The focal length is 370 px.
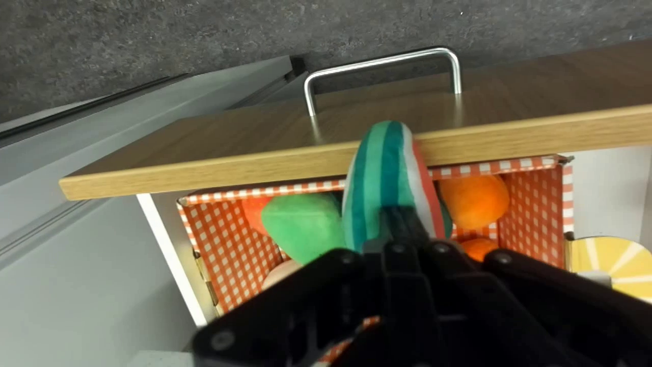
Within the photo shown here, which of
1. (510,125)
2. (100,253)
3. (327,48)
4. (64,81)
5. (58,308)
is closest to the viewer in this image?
(510,125)

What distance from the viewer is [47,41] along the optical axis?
1.261 metres

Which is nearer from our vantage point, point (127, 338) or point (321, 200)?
point (321, 200)

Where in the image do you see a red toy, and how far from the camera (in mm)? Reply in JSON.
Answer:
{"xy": [254, 209], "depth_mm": 320}

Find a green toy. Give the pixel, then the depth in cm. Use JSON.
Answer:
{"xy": [300, 225], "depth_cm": 26.9}

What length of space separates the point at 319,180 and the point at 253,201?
0.303 ft

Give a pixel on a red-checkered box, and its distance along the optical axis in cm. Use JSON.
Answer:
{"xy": [535, 209], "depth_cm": 24.9}

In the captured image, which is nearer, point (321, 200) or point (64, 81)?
point (321, 200)

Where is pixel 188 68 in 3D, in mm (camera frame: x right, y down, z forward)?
(-439, -367, 1181)

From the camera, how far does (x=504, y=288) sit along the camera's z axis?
9.9 cm

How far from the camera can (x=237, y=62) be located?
112.8cm

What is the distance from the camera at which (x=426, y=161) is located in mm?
196

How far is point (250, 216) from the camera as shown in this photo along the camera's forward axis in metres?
0.328

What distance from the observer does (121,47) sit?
1208 millimetres

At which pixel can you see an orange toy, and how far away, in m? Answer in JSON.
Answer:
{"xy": [473, 201], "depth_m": 0.266}

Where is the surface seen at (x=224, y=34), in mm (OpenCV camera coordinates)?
(-302, -439, 1097)

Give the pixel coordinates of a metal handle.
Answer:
[382,63]

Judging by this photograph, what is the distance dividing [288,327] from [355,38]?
39.68 inches

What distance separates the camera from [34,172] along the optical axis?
328 millimetres

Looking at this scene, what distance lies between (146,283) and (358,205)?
1.195ft

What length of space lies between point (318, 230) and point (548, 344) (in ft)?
0.634

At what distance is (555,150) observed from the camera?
17.8 cm
